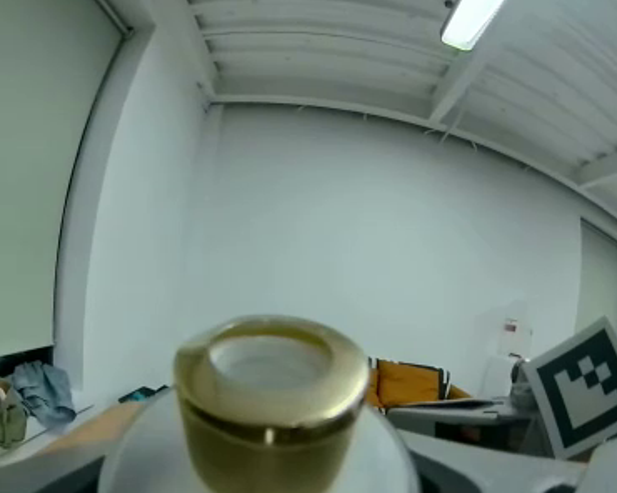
I'd like to know the distance between the point at [396, 150] and the point at [24, 260]. Answer in feet.
8.9 ft.
I'd like to know the distance between the point at [312, 115] and the point at [85, 154]. Answer in feet.
6.1 ft.
I'd like to know the distance between the point at [265, 260] and the point at [229, 110]. Answer in feet.
4.9 ft.
Along the viewing direction, how far away is the point at [85, 154] (feet)?
3.4 ft.
From this vantage point, how far off is the point at [182, 207] (feet)?
6.3 ft.
Is the point at [312, 115] less than 10 ft away from where the picture was taken? (Y/N)
Y.
The point at [265, 260]: less than 10 ft from camera? (Y/N)
Y.
